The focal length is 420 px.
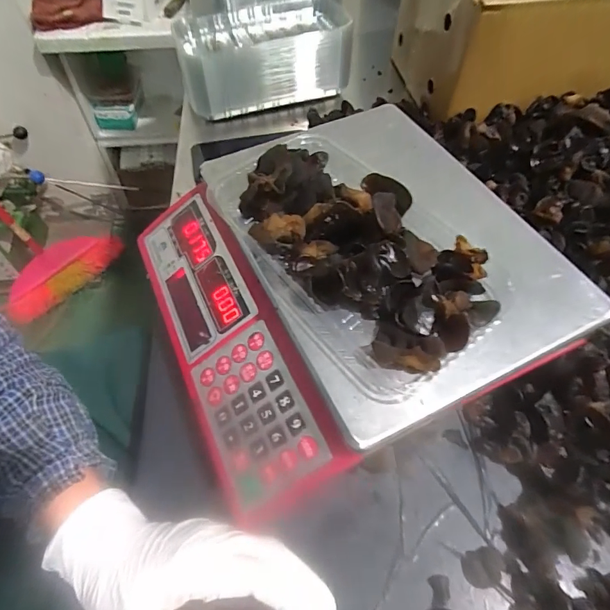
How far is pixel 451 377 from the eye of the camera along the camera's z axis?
0.915 feet

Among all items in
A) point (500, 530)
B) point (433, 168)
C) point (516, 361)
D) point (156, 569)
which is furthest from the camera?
point (433, 168)

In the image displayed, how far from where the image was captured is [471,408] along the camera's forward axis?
1.214 feet

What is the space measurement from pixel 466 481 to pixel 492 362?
11.8cm

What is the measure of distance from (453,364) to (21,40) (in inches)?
53.21

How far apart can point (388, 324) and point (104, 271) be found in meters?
1.28

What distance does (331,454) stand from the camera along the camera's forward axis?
0.919 feet

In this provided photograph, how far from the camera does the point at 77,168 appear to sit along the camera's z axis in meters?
1.30

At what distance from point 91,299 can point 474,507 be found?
4.382ft

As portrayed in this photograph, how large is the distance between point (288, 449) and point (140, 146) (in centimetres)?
123.5

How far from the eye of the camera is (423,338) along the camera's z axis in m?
0.28

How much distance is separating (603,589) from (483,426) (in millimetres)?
123

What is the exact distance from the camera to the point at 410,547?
32.2 centimetres

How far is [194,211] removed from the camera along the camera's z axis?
1.332 feet

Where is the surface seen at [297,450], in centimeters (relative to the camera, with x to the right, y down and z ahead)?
(-0.5, 10.0, 29.2)

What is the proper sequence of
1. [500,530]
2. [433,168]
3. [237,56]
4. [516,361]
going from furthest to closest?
[237,56] → [433,168] → [500,530] → [516,361]

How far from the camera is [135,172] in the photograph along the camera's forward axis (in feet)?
4.33

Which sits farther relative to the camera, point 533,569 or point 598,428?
point 598,428

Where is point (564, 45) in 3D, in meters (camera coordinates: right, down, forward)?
(0.274, -0.275, 0.439)

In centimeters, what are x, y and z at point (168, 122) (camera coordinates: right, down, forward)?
(-41.2, -55.2, 121.6)

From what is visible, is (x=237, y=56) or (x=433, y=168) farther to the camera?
(x=237, y=56)

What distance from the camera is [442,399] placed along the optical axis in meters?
0.27

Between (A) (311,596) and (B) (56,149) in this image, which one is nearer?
(A) (311,596)
